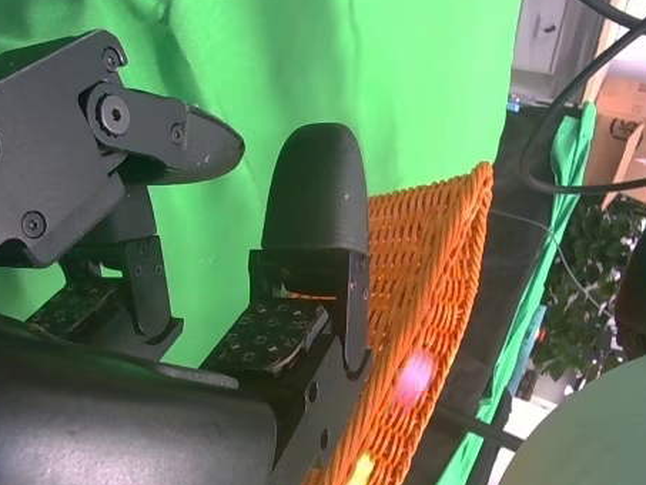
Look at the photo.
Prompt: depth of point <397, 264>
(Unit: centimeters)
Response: 33.0 centimeters

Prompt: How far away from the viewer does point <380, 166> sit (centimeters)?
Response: 42.6 centimeters

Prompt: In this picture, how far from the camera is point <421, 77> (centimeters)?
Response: 46.0 centimeters

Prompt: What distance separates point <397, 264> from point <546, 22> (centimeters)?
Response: 205.9 centimeters

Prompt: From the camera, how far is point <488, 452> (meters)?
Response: 1.277 meters

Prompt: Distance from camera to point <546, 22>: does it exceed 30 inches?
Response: yes

